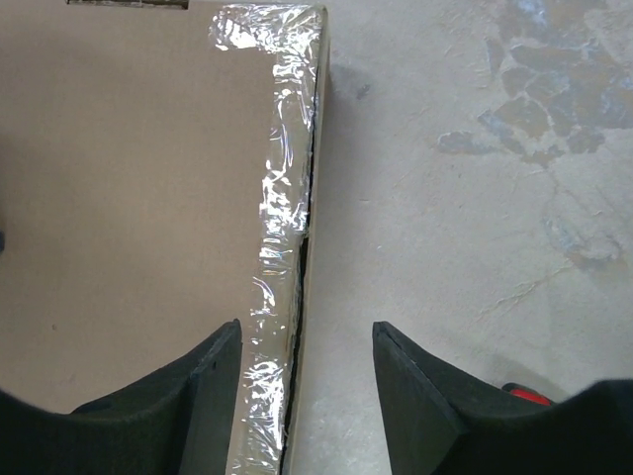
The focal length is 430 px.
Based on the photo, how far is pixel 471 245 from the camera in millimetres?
247

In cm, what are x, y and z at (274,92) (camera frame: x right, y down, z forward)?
(-1.9, -6.5, 19.2)

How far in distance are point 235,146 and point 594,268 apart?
0.208 meters

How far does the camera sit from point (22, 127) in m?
0.201

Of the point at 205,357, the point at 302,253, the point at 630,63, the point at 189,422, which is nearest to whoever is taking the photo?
the point at 189,422

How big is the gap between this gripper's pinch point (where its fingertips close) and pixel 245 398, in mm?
68

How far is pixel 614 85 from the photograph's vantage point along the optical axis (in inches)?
9.57

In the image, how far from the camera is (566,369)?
0.795ft

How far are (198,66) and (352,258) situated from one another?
0.130m

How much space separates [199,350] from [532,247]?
20.6 centimetres

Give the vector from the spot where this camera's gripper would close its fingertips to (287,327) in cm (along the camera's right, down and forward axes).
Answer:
(-1.0, 1.2, 4.3)

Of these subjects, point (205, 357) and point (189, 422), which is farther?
point (205, 357)

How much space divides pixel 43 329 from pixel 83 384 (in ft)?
0.107

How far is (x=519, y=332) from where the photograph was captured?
0.803ft

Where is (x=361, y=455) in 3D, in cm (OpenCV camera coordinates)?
(2.6, 12.8, 25.0)

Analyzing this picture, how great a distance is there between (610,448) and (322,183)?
22.6cm

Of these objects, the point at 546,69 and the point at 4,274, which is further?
the point at 546,69

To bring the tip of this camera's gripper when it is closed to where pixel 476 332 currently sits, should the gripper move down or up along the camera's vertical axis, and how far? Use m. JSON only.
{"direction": "down", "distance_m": 0.027}

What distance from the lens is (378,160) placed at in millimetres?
252

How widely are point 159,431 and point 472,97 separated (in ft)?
0.796

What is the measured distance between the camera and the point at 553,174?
0.245 meters

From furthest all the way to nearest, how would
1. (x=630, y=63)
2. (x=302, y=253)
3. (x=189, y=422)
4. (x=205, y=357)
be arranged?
(x=630, y=63) > (x=302, y=253) > (x=205, y=357) > (x=189, y=422)

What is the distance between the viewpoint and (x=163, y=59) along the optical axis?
0.643 ft

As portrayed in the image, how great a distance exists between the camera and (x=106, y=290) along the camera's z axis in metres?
0.197

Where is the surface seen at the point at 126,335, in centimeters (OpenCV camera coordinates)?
(-8.8, 4.5, 19.6)

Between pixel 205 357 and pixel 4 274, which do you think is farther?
pixel 4 274

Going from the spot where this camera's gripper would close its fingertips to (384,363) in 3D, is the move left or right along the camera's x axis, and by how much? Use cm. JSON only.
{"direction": "right", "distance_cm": 2.2}
